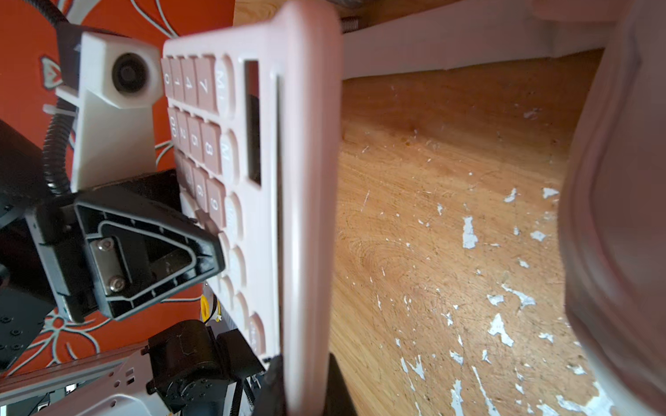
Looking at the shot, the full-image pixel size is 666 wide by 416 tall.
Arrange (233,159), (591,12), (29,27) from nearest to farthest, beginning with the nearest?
(233,159) → (591,12) → (29,27)

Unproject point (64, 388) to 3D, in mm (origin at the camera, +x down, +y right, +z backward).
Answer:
(335, -533, -543)

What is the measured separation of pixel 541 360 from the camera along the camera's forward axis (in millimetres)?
178

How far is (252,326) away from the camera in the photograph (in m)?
0.112

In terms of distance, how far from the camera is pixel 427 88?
22.2cm

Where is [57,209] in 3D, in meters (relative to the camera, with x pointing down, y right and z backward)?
(0.000, -0.143, -0.139)

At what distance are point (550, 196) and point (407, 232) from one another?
0.094 metres

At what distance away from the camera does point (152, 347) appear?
13.70 inches

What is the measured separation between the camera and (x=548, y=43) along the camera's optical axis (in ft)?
0.550

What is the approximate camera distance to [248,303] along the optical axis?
11.1cm

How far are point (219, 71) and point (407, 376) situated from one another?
0.808 feet

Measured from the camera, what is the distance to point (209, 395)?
0.344m

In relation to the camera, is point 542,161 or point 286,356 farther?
point 542,161

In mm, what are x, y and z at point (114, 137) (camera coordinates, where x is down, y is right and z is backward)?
(-37, -124, -154)

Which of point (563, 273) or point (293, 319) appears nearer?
point (293, 319)

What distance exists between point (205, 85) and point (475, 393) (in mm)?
233

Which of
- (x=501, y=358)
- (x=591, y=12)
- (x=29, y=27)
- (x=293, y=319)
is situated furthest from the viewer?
(x=29, y=27)

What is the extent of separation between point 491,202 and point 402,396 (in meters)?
0.162

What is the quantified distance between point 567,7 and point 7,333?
1.280ft

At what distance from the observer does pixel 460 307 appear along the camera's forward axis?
8.32 inches

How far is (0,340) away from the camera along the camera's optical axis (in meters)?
0.186

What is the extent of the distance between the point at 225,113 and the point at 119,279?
0.109 metres

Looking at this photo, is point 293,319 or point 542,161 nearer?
point 293,319
